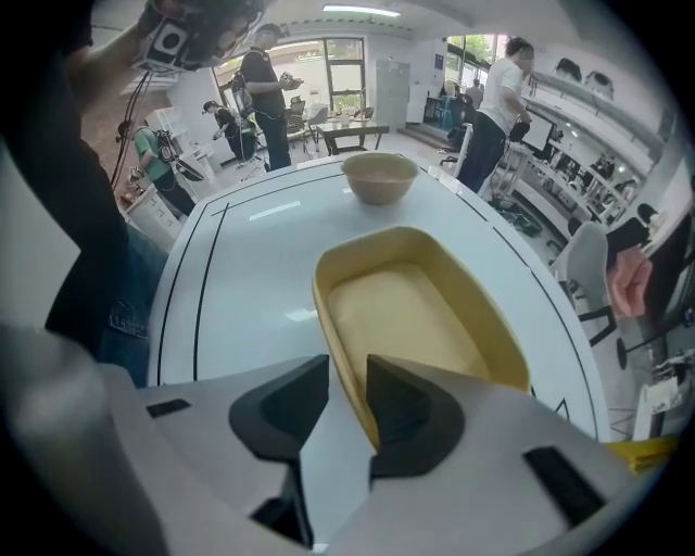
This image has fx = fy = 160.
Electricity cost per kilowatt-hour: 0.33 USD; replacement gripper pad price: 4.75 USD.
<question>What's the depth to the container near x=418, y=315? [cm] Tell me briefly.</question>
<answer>That's 13.1 centimeters.</answer>
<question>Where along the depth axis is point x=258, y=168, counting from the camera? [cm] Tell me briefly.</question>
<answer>Depth: 242.4 centimeters.</answer>
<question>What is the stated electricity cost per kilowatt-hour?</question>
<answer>The stated electricity cost is 0.33 USD per kilowatt-hour.</answer>
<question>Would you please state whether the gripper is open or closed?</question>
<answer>The gripper is open.</answer>
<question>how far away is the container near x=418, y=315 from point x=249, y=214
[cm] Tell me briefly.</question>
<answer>About 29.7 centimeters.</answer>
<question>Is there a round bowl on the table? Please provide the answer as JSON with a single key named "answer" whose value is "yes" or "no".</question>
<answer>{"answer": "yes"}</answer>
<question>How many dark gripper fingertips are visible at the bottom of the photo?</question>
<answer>Two fingertips</answer>
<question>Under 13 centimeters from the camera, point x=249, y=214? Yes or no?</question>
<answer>no</answer>
